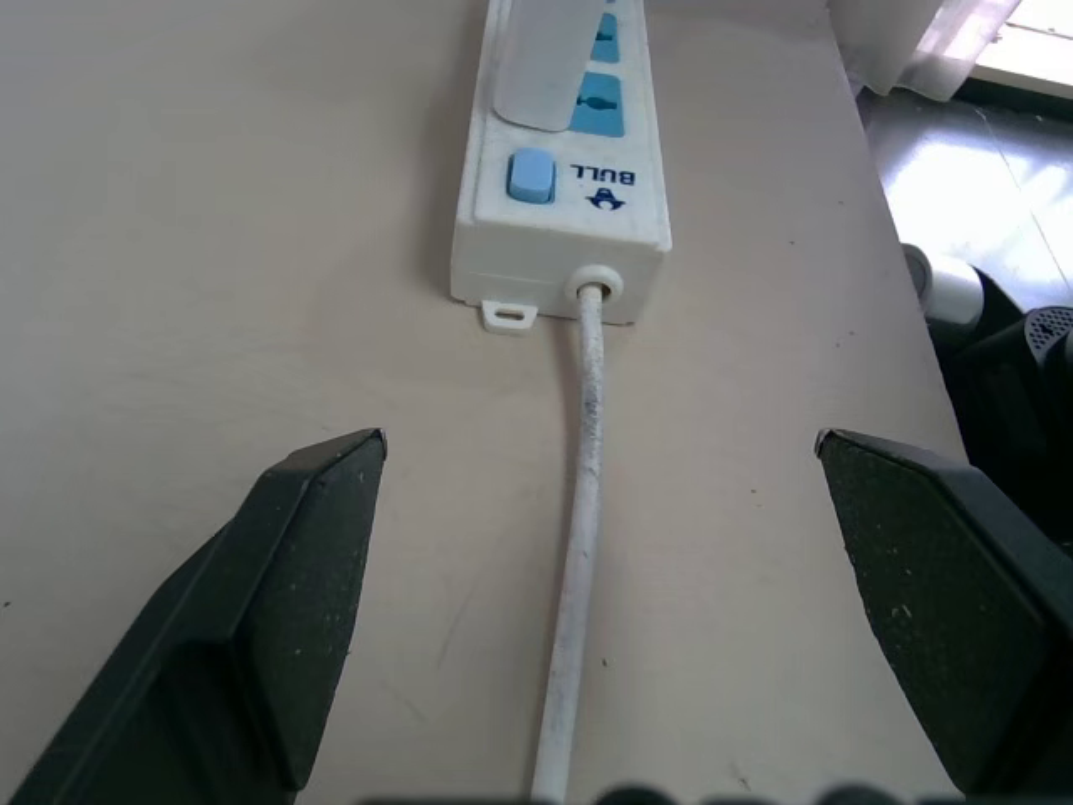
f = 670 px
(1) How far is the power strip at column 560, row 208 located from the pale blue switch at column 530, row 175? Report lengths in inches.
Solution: ~0.5 in
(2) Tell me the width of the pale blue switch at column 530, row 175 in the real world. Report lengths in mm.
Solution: Just about 12 mm.
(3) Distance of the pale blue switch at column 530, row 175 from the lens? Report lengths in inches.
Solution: Its depth is about 6.7 in.
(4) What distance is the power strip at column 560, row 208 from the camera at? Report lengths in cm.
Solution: That's 17.0 cm.
